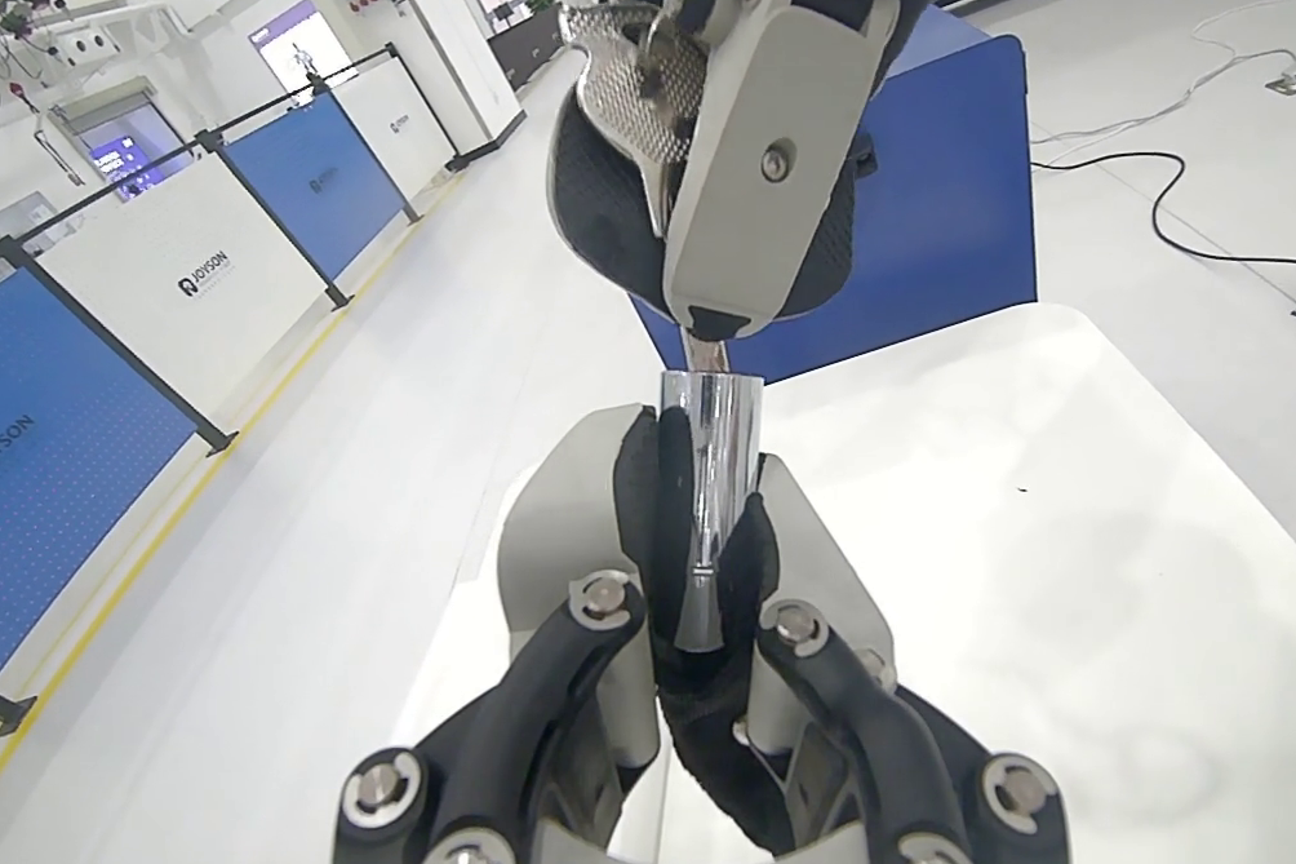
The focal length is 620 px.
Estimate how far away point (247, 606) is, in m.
1.902
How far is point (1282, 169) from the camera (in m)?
1.486
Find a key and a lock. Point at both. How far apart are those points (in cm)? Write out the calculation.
Key: at (702, 353), depth ≈ 11.7 cm
Lock: at (710, 503), depth ≈ 10.9 cm
Difference across the image ≈ 2.8 cm
Depth difference = 11.7 − 10.9 = 0.8 cm
Total distance = √(difference across the image² + depth difference²) = √(2.8² + 0.8²) = 2.9 cm
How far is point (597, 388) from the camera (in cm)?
202.2
